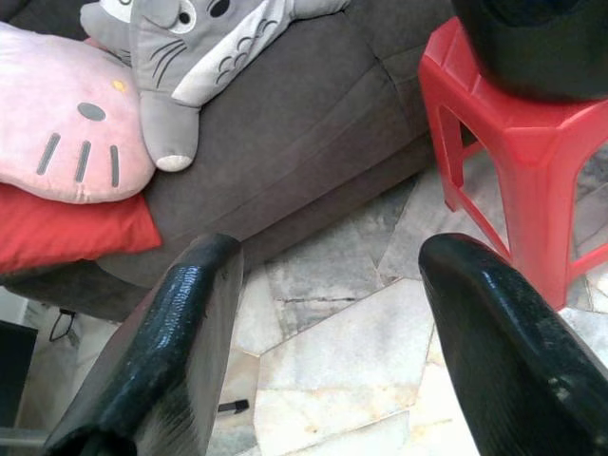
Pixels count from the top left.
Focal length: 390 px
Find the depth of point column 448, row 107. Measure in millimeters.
about 511 millimeters
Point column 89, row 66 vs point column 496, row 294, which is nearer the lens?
point column 496, row 294
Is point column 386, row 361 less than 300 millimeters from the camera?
no
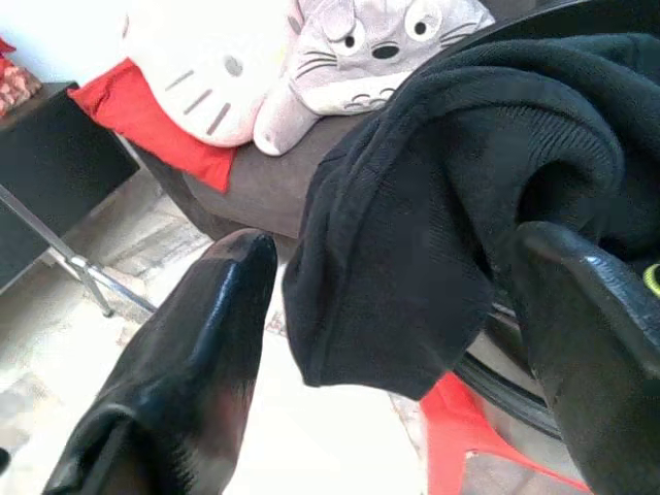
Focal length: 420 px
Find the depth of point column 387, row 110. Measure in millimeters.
about 112 millimeters
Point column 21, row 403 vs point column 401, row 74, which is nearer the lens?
point column 401, row 74
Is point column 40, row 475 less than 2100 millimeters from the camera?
yes
